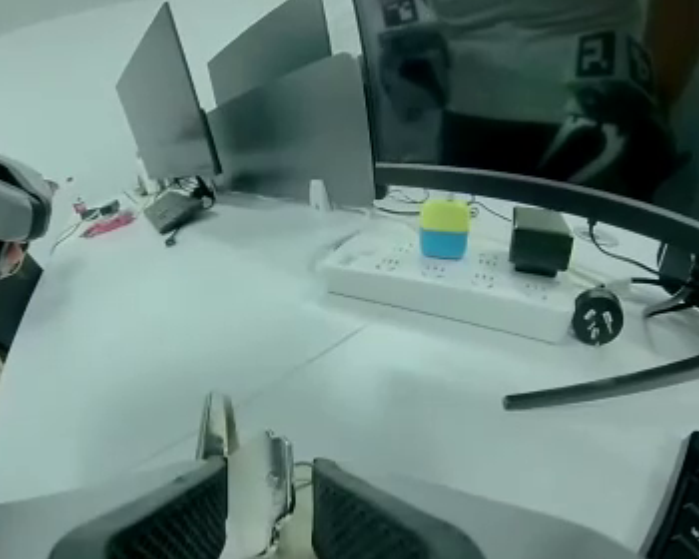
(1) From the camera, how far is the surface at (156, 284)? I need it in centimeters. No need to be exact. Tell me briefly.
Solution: The surface at (156, 284) is at a depth of 37 cm.
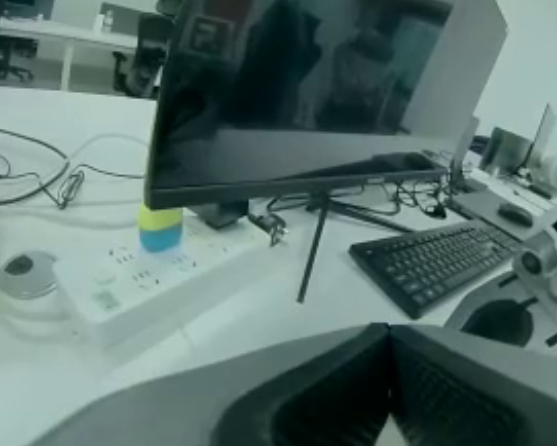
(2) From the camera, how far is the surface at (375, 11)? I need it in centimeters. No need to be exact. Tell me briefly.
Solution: The surface at (375, 11) is at a depth of 25 cm.
